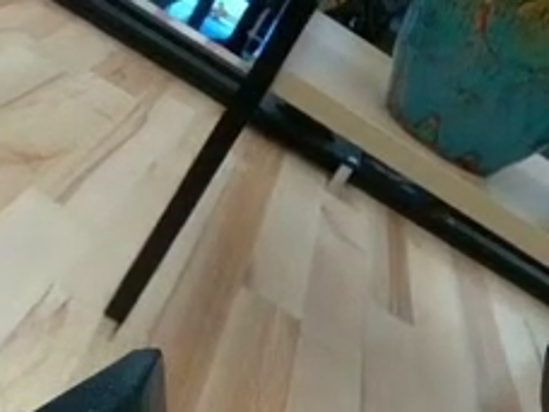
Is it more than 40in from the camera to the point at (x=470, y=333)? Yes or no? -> no
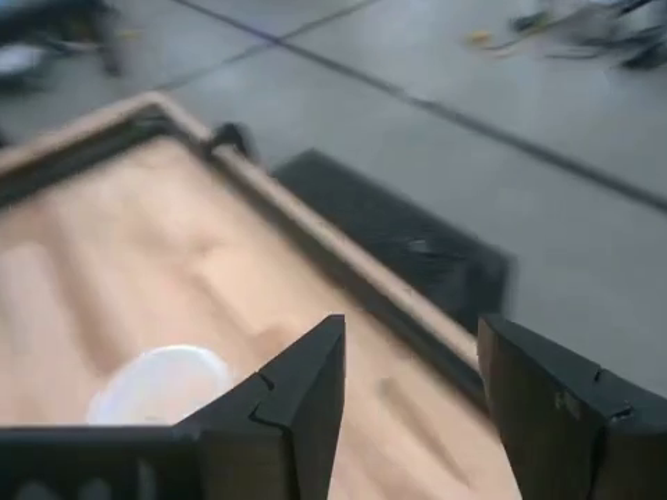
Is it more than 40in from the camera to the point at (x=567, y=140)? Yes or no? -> yes
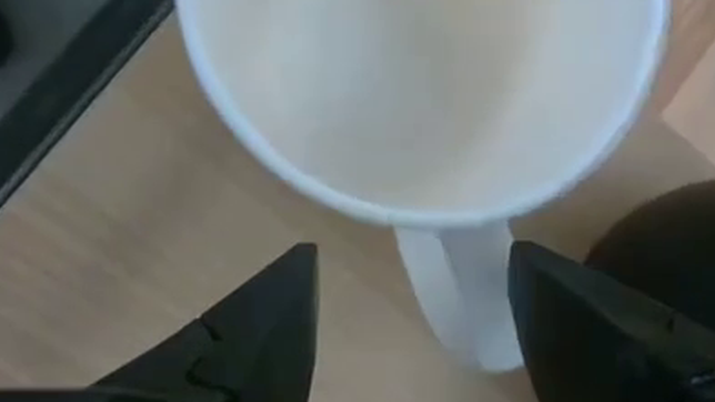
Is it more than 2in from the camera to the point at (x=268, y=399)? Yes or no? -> yes
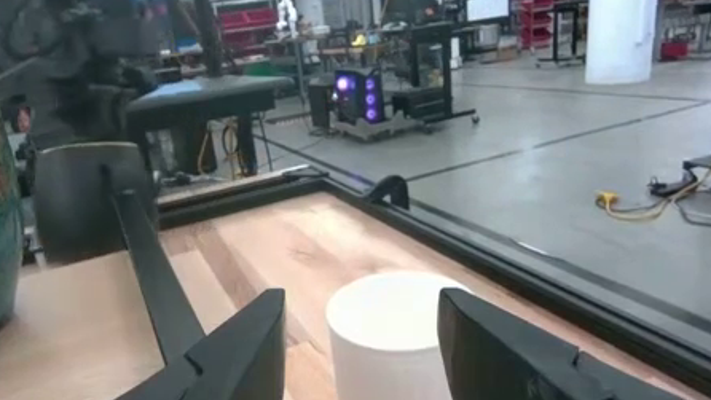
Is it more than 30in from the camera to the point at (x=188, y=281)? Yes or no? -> no
